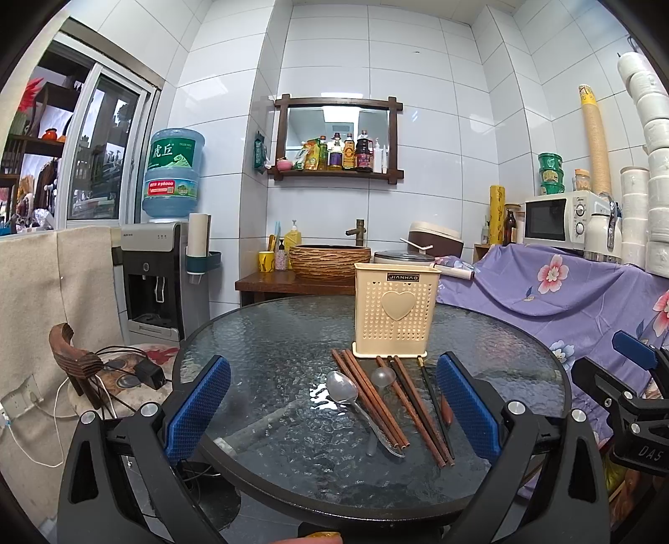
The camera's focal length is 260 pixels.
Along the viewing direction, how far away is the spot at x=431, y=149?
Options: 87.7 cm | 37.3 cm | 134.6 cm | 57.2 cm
134.6 cm
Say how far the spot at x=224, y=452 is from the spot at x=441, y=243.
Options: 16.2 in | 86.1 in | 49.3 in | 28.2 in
49.3 in
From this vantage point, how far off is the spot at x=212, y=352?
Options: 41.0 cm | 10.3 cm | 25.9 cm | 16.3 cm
41.0 cm
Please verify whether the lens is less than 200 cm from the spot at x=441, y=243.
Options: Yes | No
Yes
